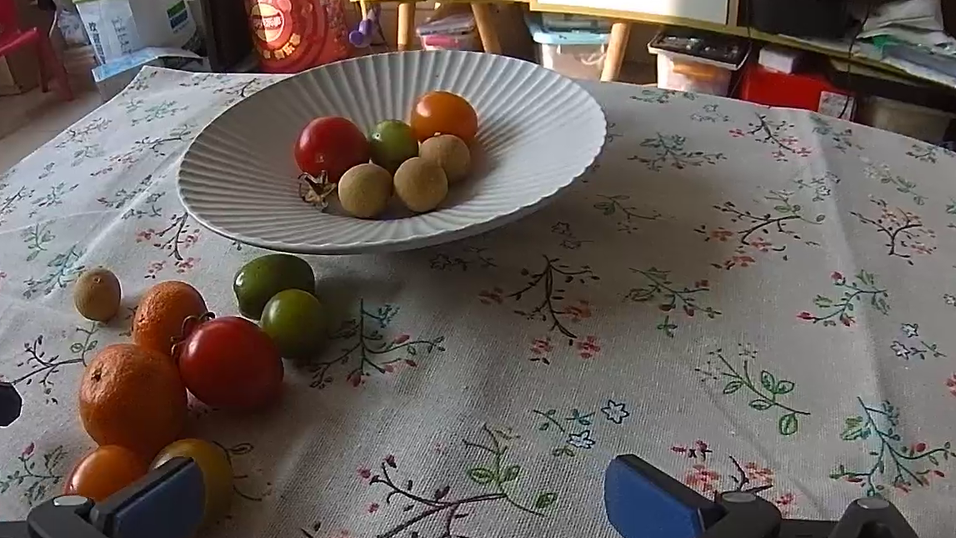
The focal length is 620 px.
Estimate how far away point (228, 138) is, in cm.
31.3
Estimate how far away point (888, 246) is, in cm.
23.3
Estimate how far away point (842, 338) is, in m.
0.196
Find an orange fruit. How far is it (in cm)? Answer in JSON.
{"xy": [133, 399], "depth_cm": 19.0}
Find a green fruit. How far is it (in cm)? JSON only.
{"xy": [267, 274], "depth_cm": 24.2}
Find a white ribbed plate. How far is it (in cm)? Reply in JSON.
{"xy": [541, 128], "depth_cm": 29.4}
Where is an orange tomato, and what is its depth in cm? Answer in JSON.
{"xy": [439, 113], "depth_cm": 30.2}
